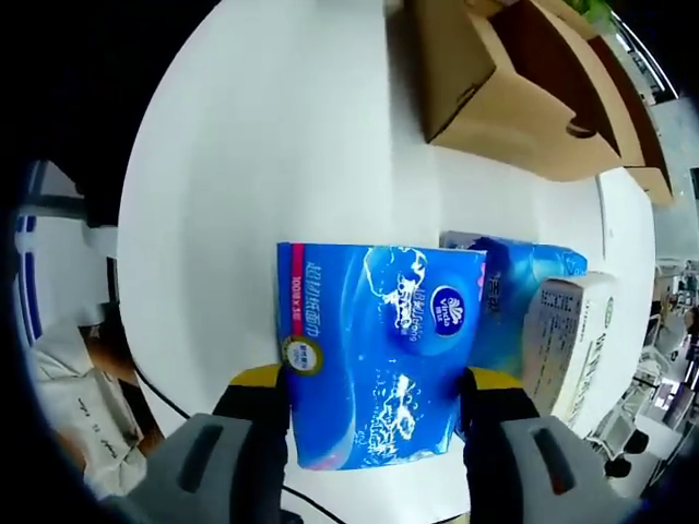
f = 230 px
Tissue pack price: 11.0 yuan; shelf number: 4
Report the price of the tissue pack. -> The tissue pack costs 11.0 yuan.
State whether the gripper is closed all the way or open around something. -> open around a blue pack
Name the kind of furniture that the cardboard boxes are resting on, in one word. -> table
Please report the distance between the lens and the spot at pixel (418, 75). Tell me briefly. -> Roughly 5.7 inches from the viewpoint.
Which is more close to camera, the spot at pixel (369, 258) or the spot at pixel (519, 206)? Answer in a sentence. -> The spot at pixel (369, 258) is closer.
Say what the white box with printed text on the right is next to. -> a blue tissue pack
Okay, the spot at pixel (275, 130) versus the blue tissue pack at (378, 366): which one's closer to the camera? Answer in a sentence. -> The blue tissue pack at (378, 366) is closest.
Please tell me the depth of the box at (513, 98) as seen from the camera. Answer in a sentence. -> The box at (513, 98) sits about 2.9 inches away.
